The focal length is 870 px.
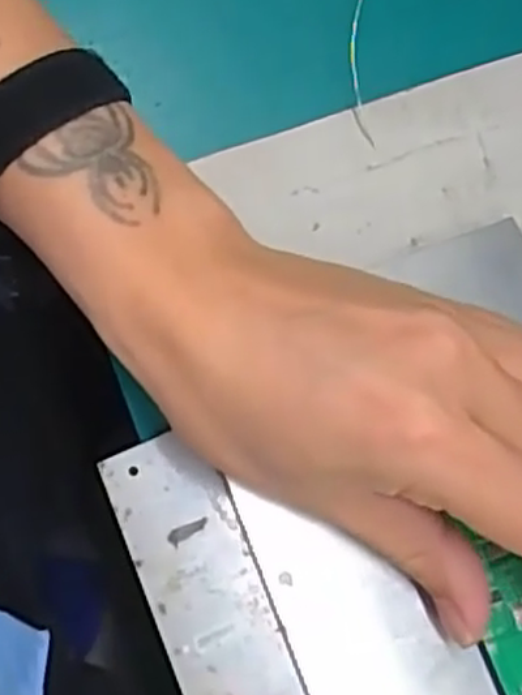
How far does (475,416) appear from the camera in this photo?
0.227m

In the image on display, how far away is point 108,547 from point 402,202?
303 mm

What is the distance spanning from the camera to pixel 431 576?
0.882 ft

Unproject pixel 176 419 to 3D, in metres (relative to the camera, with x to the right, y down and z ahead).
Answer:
(-0.025, 0.020, 0.259)

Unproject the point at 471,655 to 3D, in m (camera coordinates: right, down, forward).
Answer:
(0.061, 0.089, 0.285)

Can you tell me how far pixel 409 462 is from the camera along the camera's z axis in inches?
8.80

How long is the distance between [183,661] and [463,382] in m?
0.127

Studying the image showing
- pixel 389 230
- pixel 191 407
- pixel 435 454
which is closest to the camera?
pixel 435 454

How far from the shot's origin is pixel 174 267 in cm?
24.6

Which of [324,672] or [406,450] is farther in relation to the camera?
[324,672]

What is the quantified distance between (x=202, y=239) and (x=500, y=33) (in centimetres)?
17.2

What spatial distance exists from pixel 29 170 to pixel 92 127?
0.076ft

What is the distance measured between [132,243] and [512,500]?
11.8 cm

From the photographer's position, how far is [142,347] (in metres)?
0.251

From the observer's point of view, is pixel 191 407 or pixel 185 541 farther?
pixel 185 541

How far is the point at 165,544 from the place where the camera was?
291 millimetres

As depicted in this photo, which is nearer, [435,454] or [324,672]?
[435,454]

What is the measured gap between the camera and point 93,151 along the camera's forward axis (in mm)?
246

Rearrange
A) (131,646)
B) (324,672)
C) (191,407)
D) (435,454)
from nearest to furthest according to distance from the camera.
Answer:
1. (435,454)
2. (191,407)
3. (324,672)
4. (131,646)

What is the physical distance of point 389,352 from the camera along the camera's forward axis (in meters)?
0.231

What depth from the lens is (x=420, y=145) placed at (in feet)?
1.086

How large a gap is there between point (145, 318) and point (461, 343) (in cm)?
8.5

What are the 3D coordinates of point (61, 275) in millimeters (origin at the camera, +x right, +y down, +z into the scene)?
(-59, -21, 253)
